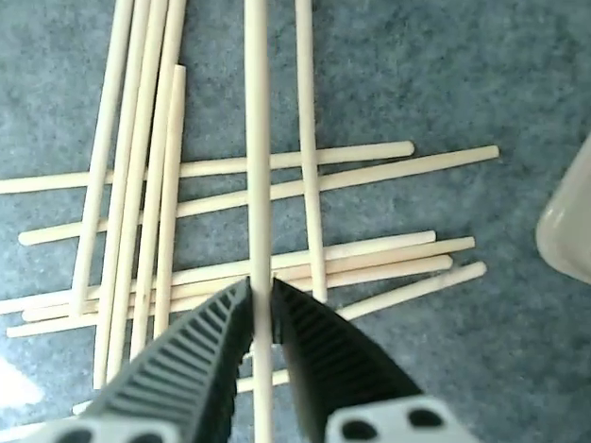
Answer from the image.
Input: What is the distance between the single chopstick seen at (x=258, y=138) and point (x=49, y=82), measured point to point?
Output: ~10.0cm
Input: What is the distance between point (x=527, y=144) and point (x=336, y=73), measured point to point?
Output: ~7.6cm
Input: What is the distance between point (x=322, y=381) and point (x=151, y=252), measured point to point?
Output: ~10.6cm
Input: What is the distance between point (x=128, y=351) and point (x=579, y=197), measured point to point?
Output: ~18.9cm
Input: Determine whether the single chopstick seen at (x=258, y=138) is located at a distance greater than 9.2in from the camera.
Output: no
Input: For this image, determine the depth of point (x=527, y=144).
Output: ~16.0cm
